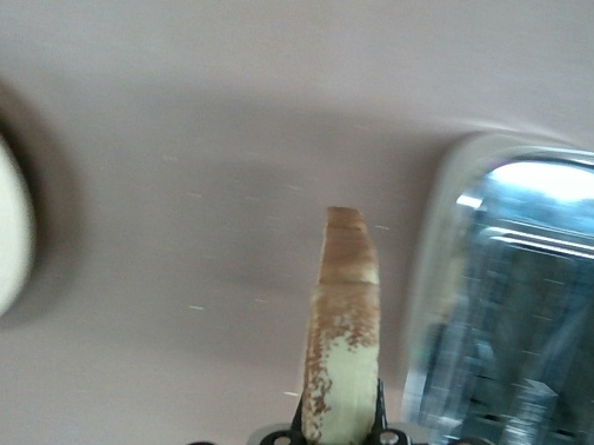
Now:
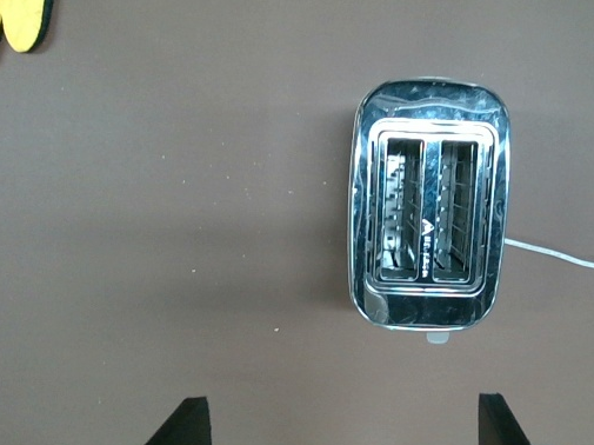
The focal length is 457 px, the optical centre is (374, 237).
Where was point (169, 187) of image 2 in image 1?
[179, 199]
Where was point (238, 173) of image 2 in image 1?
[269, 195]
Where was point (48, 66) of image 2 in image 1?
[32, 13]
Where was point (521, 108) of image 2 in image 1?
out of view
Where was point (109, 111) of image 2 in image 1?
[109, 87]
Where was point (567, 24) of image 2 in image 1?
out of view
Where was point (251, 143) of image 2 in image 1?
[291, 157]
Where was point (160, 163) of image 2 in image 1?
[170, 165]
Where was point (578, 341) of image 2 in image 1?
out of view
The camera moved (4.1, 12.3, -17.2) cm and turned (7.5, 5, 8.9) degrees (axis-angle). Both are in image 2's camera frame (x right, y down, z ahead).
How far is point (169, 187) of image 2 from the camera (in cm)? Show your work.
Match in image 1: (179, 199)
Lens distortion: small
Without the rotation = (179, 199) rotated by (-7.5, -5, -8.9) degrees = (131, 294)
Disparity in y = 294 - 187 = 107 px
Pixels from centre = 294 - 237 = 57 px
Depth = (focal length × move down - pixels from centre × move ahead) / disparity = (457 × 12.3 - 57 × (-17.2)) / 107 = (5621.1 - (-980.4)) / 107 = 6601.5 / 107 = 61.7 cm
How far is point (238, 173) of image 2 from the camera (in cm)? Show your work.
Match in image 1: (269, 195)
Lens distortion: small
Without the rotation = (269, 195) rotated by (-7.5, -5, -8.9) degrees = (226, 275)
Disparity in y = 275 - 173 = 102 px
Pixels from centre = 275 - 237 = 38 px
Depth = (focal length × move down - pixels from centre × move ahead) / disparity = (457 × 12.3 - 38 × (-17.2)) / 102 = (5621.1 - (-653.6)) / 102 = 6274.7 / 102 = 61.5 cm
